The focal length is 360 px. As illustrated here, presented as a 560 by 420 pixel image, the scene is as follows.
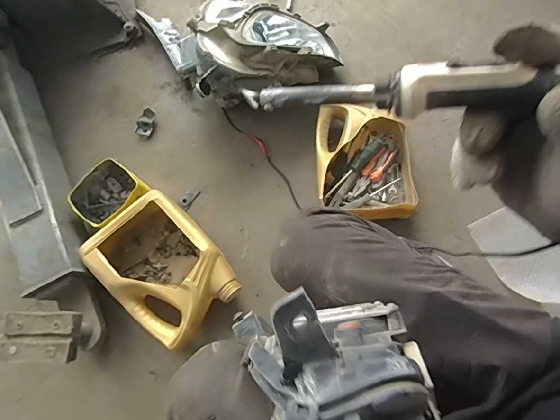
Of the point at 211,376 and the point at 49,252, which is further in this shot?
the point at 49,252

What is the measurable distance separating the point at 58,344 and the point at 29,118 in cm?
54.4

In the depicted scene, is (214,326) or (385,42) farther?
(385,42)

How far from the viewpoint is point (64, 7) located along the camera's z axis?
3.277 feet

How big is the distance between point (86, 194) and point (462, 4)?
1111 mm

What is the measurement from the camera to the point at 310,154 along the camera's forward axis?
0.868 m

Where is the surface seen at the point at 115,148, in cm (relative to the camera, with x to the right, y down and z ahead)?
(-41.1, -15.8, 97.0)

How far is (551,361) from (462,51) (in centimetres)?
83.4

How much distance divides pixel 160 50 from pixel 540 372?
1.091 meters

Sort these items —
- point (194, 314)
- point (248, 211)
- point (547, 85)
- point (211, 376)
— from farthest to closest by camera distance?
point (248, 211) > point (194, 314) > point (211, 376) > point (547, 85)

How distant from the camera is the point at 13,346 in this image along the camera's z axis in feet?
2.218

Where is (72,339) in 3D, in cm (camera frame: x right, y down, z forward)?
(-34.7, 21.9, 67.3)

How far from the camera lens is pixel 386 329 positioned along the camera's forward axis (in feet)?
0.949

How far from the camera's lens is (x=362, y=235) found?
0.445m

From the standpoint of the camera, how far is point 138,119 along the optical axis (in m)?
0.978

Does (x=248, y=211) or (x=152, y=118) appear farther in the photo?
(x=152, y=118)

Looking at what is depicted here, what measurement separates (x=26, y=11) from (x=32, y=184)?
1.599 feet

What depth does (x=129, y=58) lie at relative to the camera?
1.048m

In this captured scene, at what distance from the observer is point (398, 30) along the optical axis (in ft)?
3.175

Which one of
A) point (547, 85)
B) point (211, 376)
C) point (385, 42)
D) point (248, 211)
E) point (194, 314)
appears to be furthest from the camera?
point (385, 42)

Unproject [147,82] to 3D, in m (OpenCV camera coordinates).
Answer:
(-0.352, -0.346, 1.014)

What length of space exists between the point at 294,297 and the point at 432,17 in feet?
3.367

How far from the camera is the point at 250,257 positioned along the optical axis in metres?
0.836
